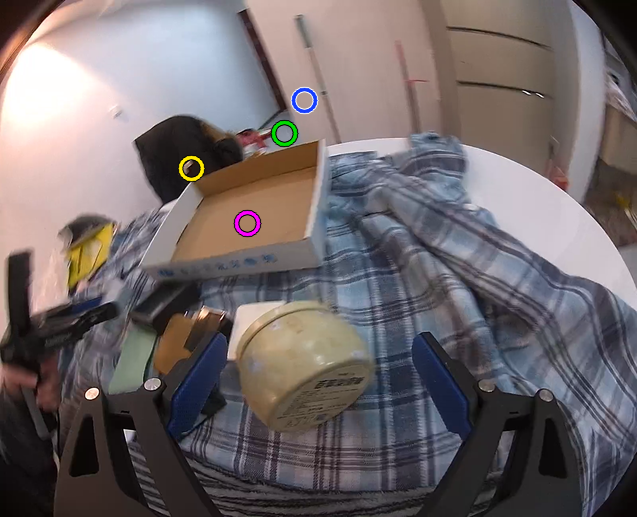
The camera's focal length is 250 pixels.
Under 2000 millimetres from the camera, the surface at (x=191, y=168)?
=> yes
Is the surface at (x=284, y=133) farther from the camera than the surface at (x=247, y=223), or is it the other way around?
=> The more distant is the surface at (x=284, y=133).
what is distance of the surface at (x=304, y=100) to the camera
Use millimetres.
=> Estimated at 1270 millimetres.
